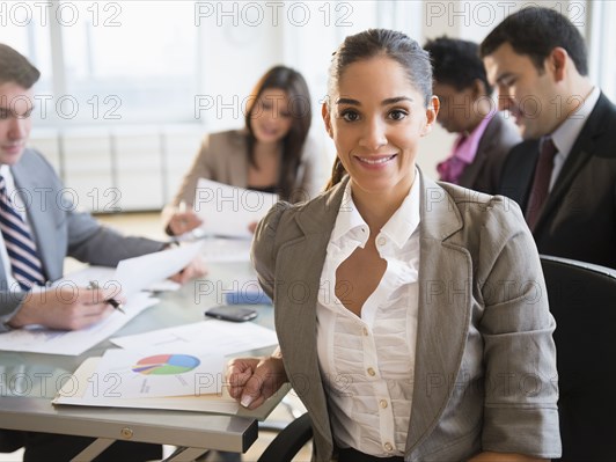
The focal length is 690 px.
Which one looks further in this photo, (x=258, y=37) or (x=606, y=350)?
(x=258, y=37)

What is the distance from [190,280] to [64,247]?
462 millimetres

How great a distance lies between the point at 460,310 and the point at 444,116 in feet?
5.29

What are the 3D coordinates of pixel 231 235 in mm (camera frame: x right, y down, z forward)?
(-293, 18, 2633)

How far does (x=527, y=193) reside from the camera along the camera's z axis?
211 centimetres

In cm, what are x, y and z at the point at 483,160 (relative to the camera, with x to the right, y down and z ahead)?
(63, -25, 246)

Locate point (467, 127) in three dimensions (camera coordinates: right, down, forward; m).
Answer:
(0.61, -0.40, 2.65)

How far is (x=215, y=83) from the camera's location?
6.71m

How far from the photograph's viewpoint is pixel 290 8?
20.1ft

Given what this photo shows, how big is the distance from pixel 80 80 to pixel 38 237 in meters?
5.07

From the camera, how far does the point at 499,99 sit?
2.18m

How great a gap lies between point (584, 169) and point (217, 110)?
533cm

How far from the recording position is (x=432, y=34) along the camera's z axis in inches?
141

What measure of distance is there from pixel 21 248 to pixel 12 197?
0.16m

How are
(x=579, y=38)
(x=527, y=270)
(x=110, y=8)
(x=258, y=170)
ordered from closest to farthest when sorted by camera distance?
1. (x=527, y=270)
2. (x=579, y=38)
3. (x=258, y=170)
4. (x=110, y=8)

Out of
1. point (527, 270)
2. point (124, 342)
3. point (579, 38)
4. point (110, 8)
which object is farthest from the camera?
point (110, 8)

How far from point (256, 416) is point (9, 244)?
1098mm

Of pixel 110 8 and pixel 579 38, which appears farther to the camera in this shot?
pixel 110 8

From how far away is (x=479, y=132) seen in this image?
8.30 feet

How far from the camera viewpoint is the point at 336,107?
1280 mm

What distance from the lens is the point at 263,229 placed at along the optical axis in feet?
4.56

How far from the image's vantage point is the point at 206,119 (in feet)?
23.0
